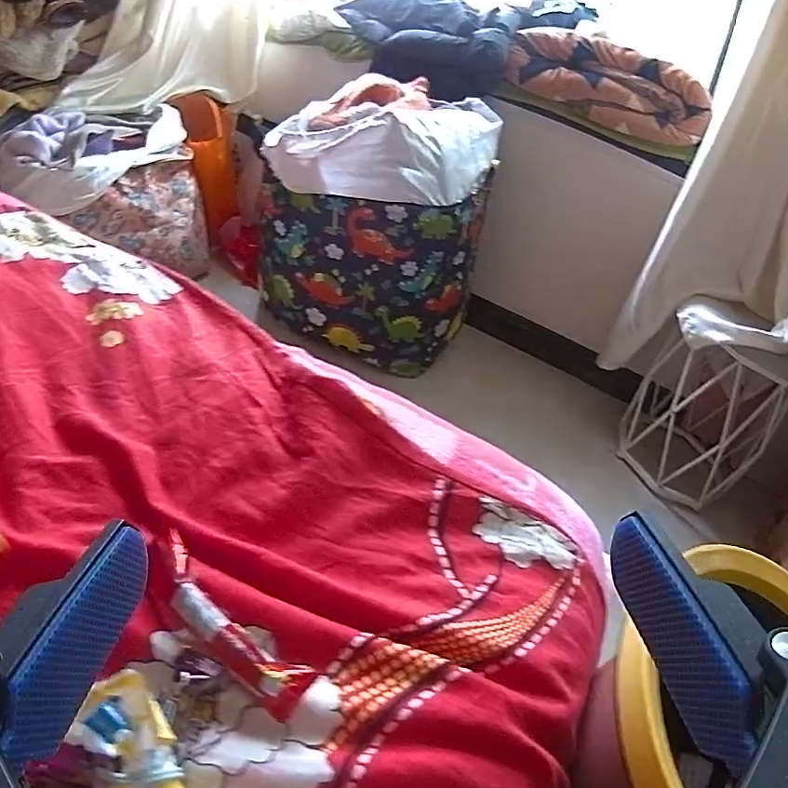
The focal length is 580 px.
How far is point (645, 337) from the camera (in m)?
1.24
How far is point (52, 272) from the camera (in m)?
0.45
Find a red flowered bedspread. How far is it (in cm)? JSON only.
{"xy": [12, 368], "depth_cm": 33.2}
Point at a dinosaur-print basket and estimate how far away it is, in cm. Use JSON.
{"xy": [374, 280], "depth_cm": 119.4}
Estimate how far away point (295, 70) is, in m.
1.51
